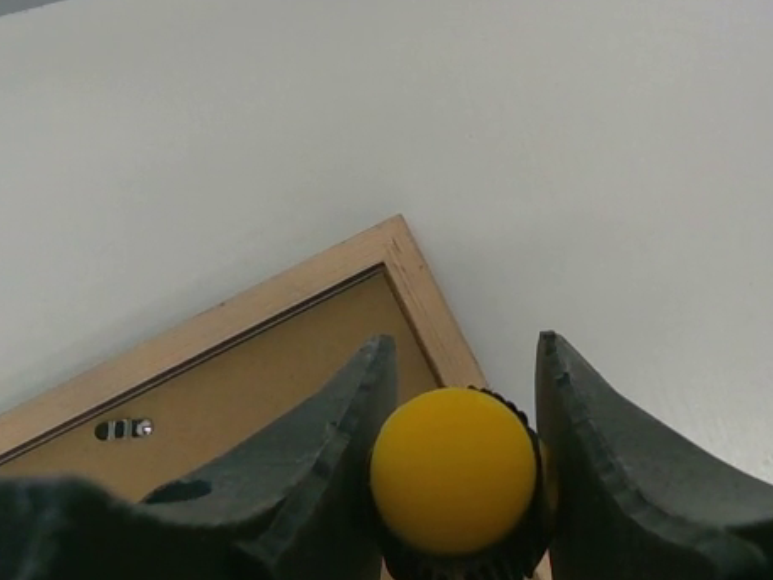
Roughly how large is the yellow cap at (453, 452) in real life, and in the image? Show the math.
Physical size ≈ 2.2 cm
Opposite edges: (453, 389), (453, 555)
Size in the image = 555 - 389 = 166 px
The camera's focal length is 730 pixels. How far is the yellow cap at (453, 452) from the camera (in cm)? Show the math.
Distance from the camera = focal length * physical size / size in the image = 730 * 2.2 / 166 = 9.7 cm
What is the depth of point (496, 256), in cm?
30.7
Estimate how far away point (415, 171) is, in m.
0.32
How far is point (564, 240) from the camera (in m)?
0.31
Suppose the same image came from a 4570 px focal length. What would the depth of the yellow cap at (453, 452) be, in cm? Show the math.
Distance from the camera = focal length * physical size / size in the image = 4570 * 2.2 / 166 = 60.6 cm
